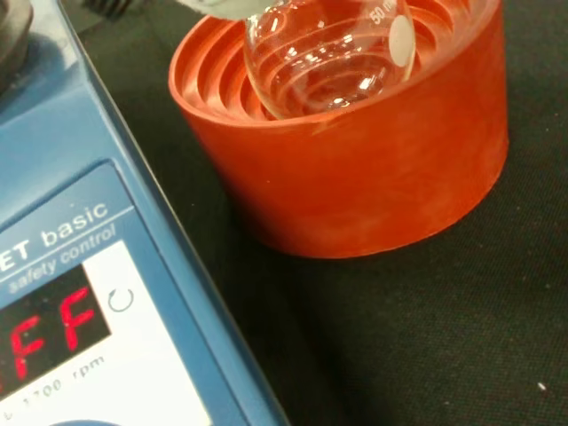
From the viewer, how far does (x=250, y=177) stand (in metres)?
0.141

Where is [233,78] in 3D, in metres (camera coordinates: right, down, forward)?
(-0.017, -0.043, 0.172)

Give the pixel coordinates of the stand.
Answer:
[355, 151]

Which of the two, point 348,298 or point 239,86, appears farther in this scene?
point 239,86

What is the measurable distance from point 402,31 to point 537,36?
86mm

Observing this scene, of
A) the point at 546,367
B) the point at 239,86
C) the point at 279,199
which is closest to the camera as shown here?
the point at 546,367

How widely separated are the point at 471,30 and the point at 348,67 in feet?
0.110

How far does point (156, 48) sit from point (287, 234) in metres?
0.182

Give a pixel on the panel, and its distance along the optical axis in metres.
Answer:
(53, 329), 0.097 metres

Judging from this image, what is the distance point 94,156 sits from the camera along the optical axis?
116 millimetres

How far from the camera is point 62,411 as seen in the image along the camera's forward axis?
0.294ft

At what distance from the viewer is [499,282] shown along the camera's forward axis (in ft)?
0.439

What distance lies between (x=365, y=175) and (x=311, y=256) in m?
0.035

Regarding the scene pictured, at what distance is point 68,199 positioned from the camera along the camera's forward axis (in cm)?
11.2

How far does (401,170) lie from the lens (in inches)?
5.19

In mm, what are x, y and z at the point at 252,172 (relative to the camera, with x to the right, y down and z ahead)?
(-9, -11, 139)

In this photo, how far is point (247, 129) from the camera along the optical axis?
5.01 inches

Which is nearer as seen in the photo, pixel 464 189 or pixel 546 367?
pixel 546 367

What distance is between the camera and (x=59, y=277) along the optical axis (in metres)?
0.103
